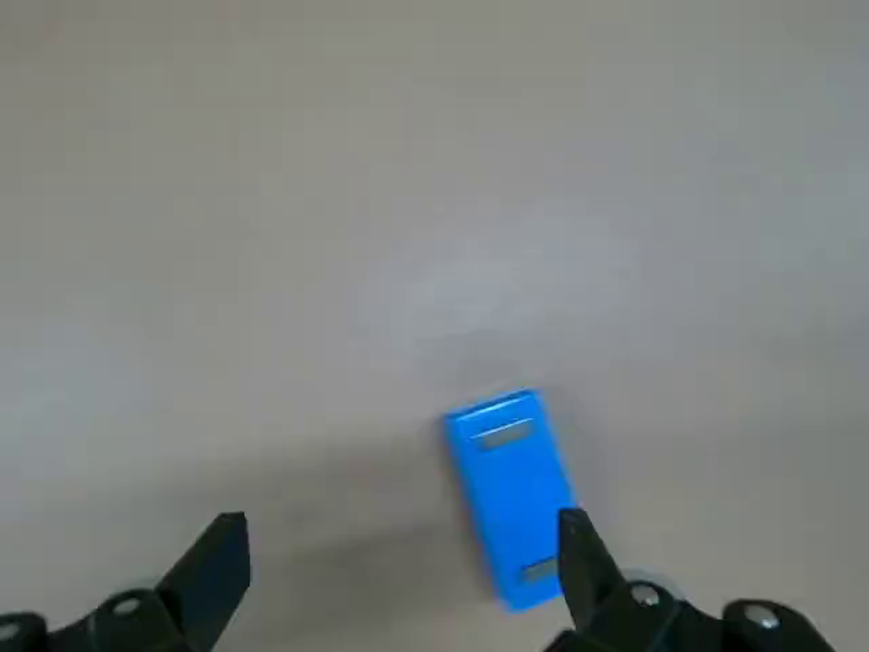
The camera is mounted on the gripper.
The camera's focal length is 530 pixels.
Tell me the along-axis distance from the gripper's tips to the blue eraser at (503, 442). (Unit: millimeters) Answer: 129 millimeters.
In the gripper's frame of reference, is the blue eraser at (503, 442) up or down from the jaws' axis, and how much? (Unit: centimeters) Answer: Down: 2.2 centimeters.
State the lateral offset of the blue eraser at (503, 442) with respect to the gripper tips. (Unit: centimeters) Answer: Right: 4.4 centimeters.
